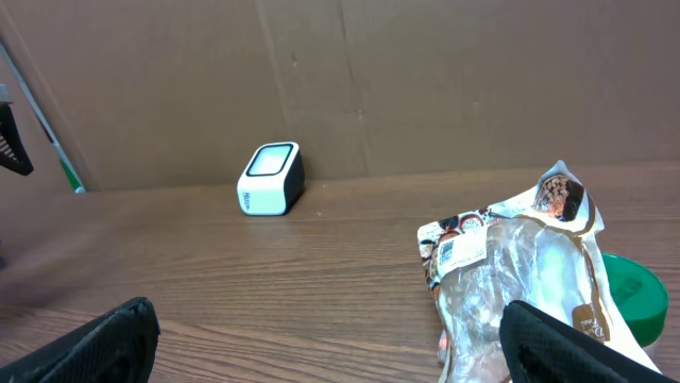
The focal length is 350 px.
Prompt: Which is further into the scene, the spot at pixel x=316, y=126 or the spot at pixel x=540, y=239? Answer in a sentence.
Response: The spot at pixel x=316, y=126 is further.

Prompt: Find the distance between the spot at pixel x=384, y=148 and the camera. A rough figure will do. Answer in a sentence.
Response: I'd say 616 mm.

Prompt: Has the spot at pixel x=600, y=175 got more than 300 mm of space between it and the camera? Yes or no?
Response: Yes

Prompt: Please report the distance between the lens and the spot at pixel x=547, y=113. A rough figure will do. Tell me briefly.
Response: About 511 mm.

Prompt: checking depth order, the spot at pixel x=666, y=121 or the spot at pixel x=509, y=263 nearer the camera? Answer in a sentence.
Response: The spot at pixel x=509, y=263 is closer to the camera.

Prompt: Can you measure the spot at pixel x=509, y=263 to the spot at pixel x=547, y=113? A rough figure will do. Tell me briefly.
Response: roughly 377 mm

Prompt: How far apart, point to point, are the spot at pixel x=540, y=239 and the spot at pixel x=384, y=148? A rough figure will do. Tell me briefly.
Response: Estimated: 404 mm.

Prompt: Distance between the spot at pixel x=600, y=175 and the spot at pixel x=316, y=126 please
A rough figure will do. Tell me briefly.
Response: Just about 452 mm.

